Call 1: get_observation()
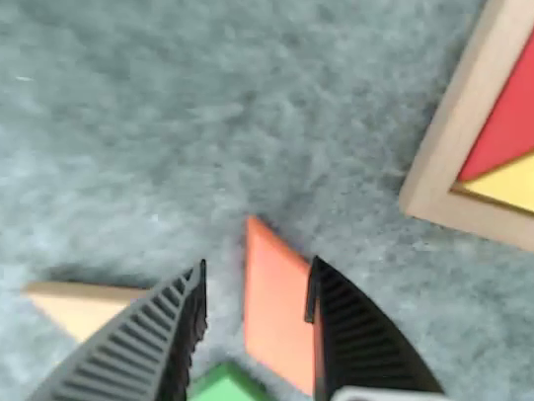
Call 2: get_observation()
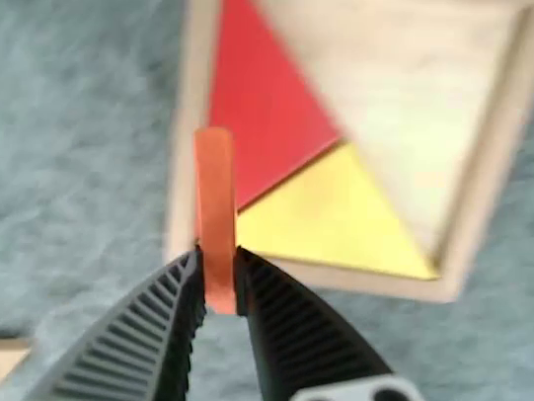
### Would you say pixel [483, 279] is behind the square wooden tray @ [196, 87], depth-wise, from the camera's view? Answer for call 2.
Yep

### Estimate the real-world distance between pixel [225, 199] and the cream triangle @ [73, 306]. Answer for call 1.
Around 5.4 cm, point to point.

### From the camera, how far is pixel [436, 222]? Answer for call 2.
Depth: 17.0 cm.

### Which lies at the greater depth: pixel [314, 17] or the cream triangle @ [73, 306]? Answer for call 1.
I'd go with the cream triangle @ [73, 306].

